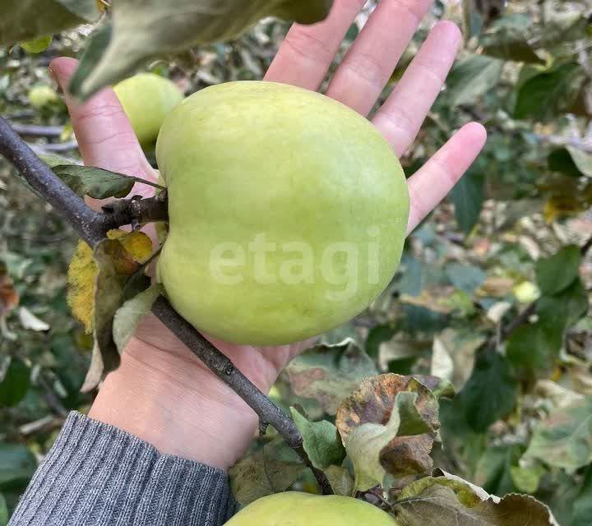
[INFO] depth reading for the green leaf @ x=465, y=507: 30.9 cm
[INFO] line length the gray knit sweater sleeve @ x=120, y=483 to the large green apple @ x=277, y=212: 14.5 cm
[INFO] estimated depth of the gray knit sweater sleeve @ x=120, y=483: 36.2 cm
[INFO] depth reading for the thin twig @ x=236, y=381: 32.4 cm
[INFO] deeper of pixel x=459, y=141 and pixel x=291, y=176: pixel x=459, y=141
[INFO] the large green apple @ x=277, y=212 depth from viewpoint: 29.9 cm
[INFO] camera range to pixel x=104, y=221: 30.9 cm
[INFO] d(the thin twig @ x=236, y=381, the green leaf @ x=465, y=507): 9.6 cm
